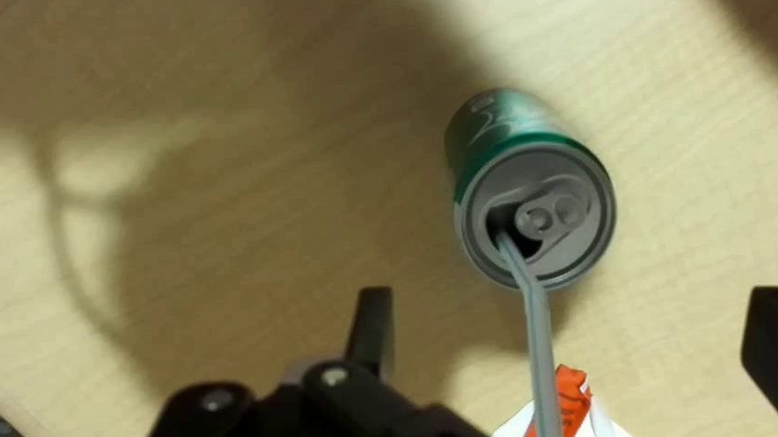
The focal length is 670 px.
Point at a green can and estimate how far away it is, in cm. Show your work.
Pixel: (531, 191)
Edge pixels: (453, 197), (609, 178)
Size in pixels = √((609 - 453)² + (197 - 178)²) = 157 px
Physical size ≈ 5.2 cm
Distance = focal length × physical size / size in pixels = 670 × 5.2 / 157 = 22.2 cm
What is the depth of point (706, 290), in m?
0.356
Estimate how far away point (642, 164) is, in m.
0.329
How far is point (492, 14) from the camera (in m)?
0.301
